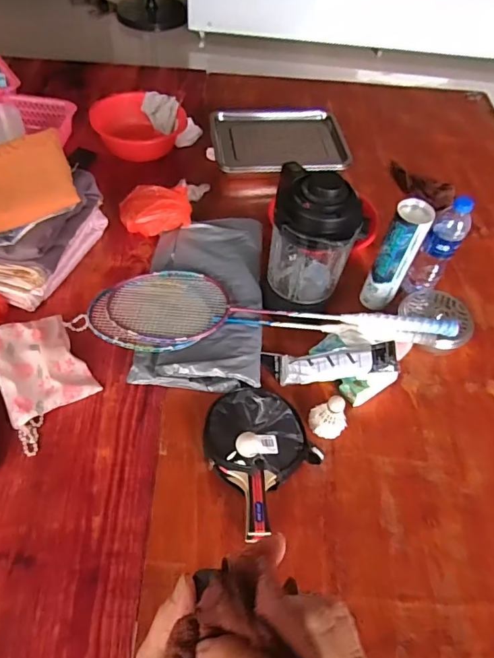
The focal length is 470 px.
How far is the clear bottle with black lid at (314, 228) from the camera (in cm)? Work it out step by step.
Edges: (326, 170), (303, 310)
Actual span ≈ 25.8 cm
Span in pixels = √((326 - 303)² + (310 - 170)²) = 142 px
Distance from the camera = focal length × actual span / span in pixels = 470 × 25.8 / 142 = 85.4 cm
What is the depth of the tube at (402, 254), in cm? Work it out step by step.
Edges: (421, 200), (371, 310)
Actual span ≈ 23.5 cm
Span in pixels = √((421 - 371)² + (310 - 200)²) = 121 px
Distance from the camera = focal length × actual span / span in pixels = 470 × 23.5 / 121 = 91.3 cm
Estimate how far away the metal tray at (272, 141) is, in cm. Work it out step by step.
Edges: (211, 142), (344, 139)
Actual span ≈ 35.2 cm
Span in pixels = √((344 - 211)² + (142 - 139)²) = 133 px
Distance from the camera = focal length × actual span / span in pixels = 470 × 35.2 / 133 = 124.4 cm
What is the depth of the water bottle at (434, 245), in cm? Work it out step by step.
Edges: (467, 195), (416, 291)
Actual span ≈ 21.2 cm
Span in pixels = √((467 - 416)² + (291 - 195)²) = 109 px
Distance from the camera = focal length × actual span / span in pixels = 470 × 21.2 / 109 = 91.4 cm
